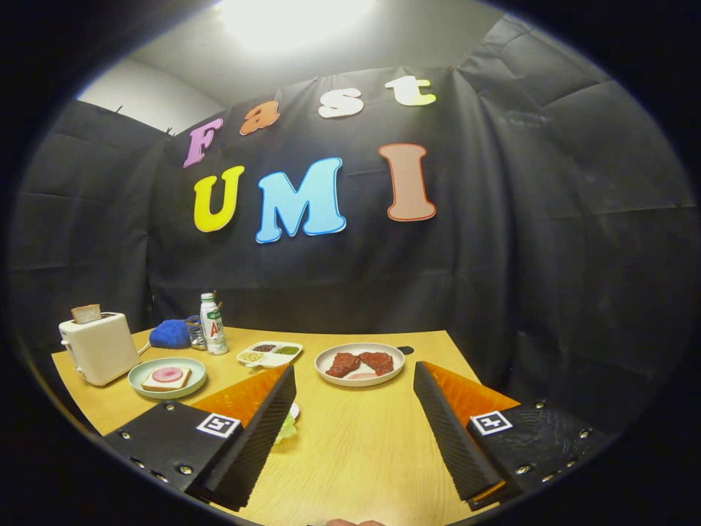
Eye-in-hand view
### From this vantage point, how far off is the spot at pixel (x=257, y=289) (inches)? Answer in JSON.
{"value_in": 27.7}

### From this vantage point, how far off is the spot at pixel (x=504, y=236) (inches)? Answer in JSON.
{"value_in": 19.9}

### From this vantage point, how far off is the spot at pixel (x=283, y=180) (inches)? Answer in JSON.
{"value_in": 27.2}

### From this vantage point, how far off is the spot at pixel (x=475, y=175) (inches)? Answer in JSON.
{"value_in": 19.7}

### From this vantage point, how far off is the spot at pixel (x=329, y=396) (inches)? Answer in JSON.
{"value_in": 12.8}

### From this vantage point, how far off is the spot at pixel (x=247, y=137) (inches)? Answer in JSON.
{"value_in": 29.6}

### So how far away from us is the spot at pixel (x=216, y=185) in this picture (inches)? Answer in JSON.
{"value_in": 31.3}

